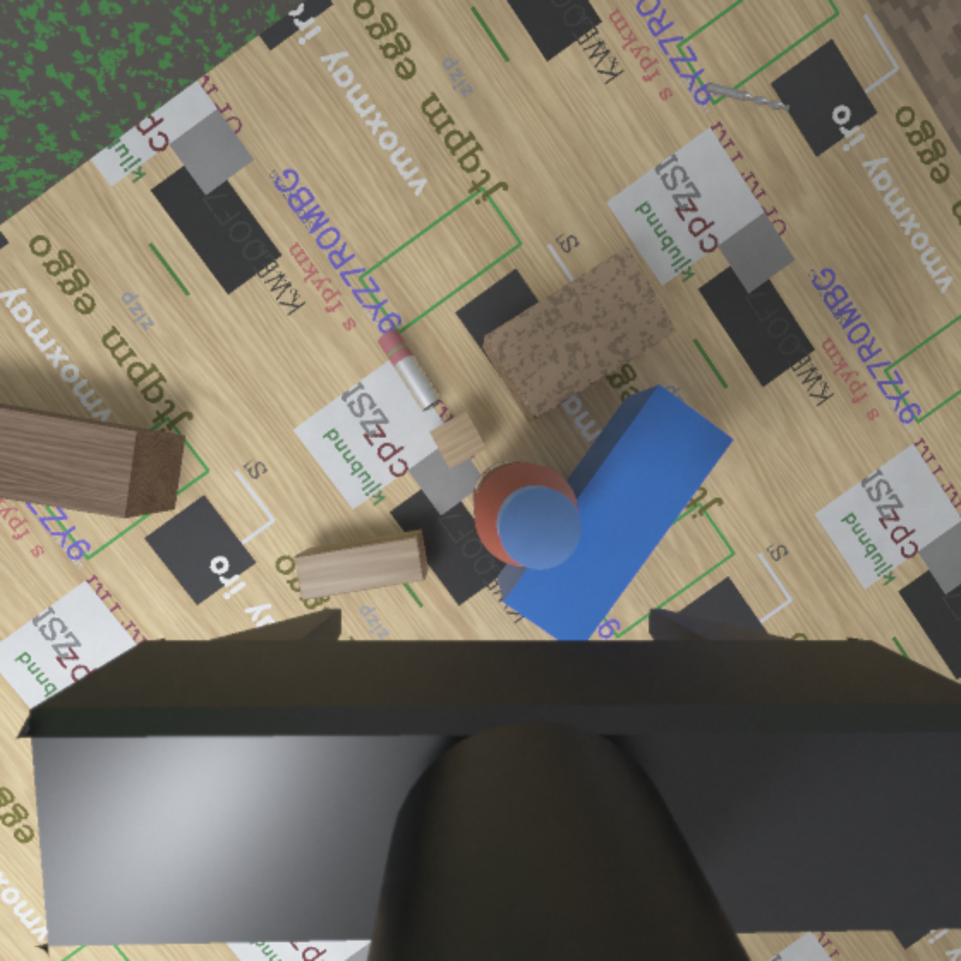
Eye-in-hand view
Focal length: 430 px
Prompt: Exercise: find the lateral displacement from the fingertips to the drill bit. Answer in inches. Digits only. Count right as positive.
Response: +6.3

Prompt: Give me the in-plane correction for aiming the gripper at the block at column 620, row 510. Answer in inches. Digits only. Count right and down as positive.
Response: +2.8, -1.0

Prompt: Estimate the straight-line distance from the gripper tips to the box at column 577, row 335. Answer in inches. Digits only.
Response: 6.6

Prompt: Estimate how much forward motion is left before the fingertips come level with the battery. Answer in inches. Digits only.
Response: 4.6

